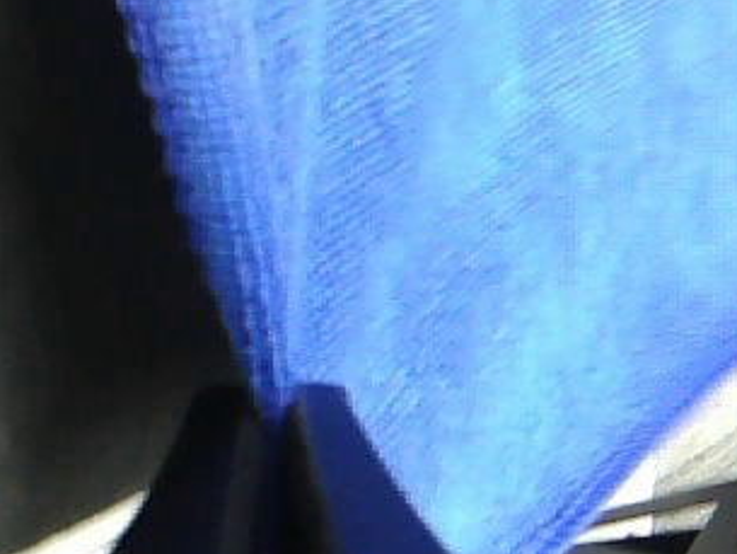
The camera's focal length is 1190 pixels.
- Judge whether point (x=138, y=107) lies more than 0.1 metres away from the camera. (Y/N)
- Y.
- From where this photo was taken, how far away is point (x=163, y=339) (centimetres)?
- In this image, the depth of point (x=163, y=339) is roughly 18.0 centimetres.
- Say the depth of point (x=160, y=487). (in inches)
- In camera coordinates, point (x=160, y=487) has a depth of 3.8 inches.
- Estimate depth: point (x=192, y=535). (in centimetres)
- From the viewpoint of this photo, point (x=192, y=535) is 8.9 centimetres away.
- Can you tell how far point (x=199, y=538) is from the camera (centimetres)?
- Measured from the camera, point (x=199, y=538) is 8.8 centimetres away.
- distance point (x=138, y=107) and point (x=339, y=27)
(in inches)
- The Euclidean distance from point (x=138, y=107) to point (x=339, y=27) measures 1.3 inches.
